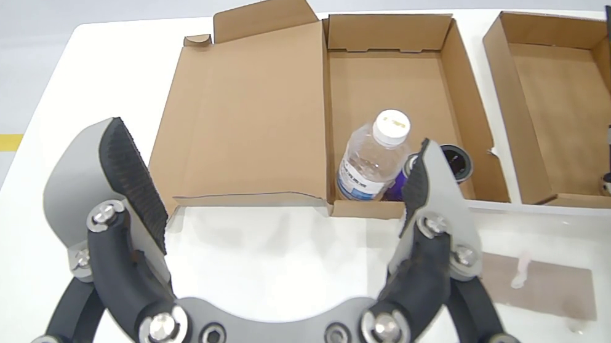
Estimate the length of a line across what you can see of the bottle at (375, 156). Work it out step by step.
Actual size ≈ 6.0 cm
Edges: (349, 140), (399, 171)
Size in pixels = √((399 - 349)² + (171 - 140)²) = 59 px
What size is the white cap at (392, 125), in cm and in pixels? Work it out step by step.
Actual size ≈ 3.5 cm
Edges: (382, 145), (400, 111)
Size in pixels = √((400 - 382)² + (145 - 111)²) = 38 px
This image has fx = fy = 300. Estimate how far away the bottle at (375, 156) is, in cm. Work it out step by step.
Depth = focal length × actual size / size in pixels = 300 × 6.0 / 59 = 30.5 cm
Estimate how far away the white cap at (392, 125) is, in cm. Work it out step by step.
Depth = focal length × actual size / size in pixels = 300 × 3.5 / 38 = 27.6 cm
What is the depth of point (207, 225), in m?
0.413
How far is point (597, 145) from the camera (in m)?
0.425
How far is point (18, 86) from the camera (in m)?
1.629
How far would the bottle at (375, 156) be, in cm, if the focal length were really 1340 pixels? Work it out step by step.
Depth = focal length × actual size / size in pixels = 1340 × 6.0 / 59 = 136.3 cm
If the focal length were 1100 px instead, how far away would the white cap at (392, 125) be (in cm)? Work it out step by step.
Depth = focal length × actual size / size in pixels = 1100 × 3.5 / 38 = 101.3 cm
